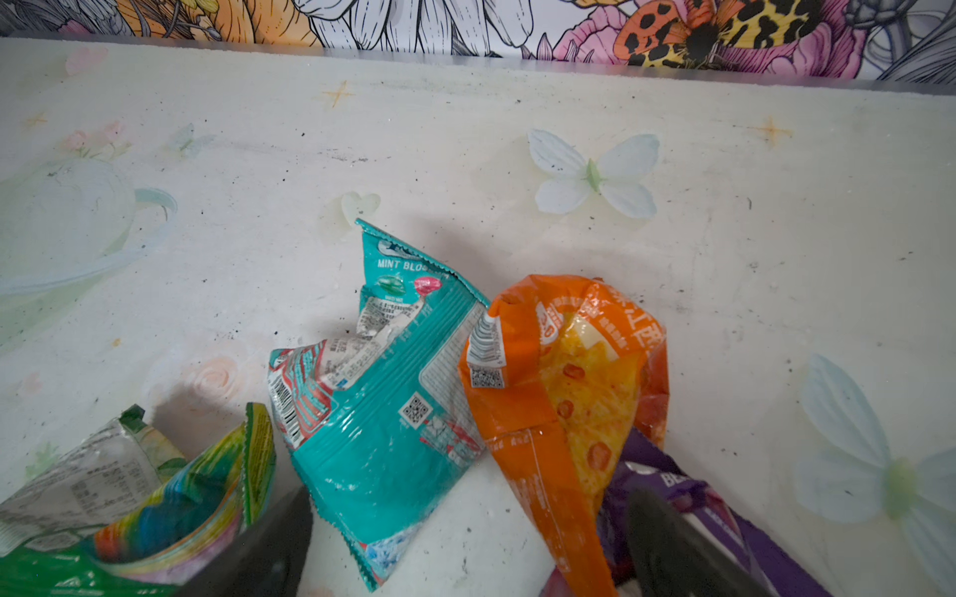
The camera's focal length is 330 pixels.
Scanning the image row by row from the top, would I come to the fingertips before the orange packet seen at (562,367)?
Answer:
No
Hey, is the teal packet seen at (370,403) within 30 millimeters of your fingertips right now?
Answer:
No
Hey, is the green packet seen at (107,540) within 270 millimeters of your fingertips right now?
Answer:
Yes
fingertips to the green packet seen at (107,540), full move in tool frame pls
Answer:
Left: 132 millimeters / down: 37 millimeters / forward: 15 millimeters
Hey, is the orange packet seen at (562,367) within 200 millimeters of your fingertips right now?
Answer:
Yes
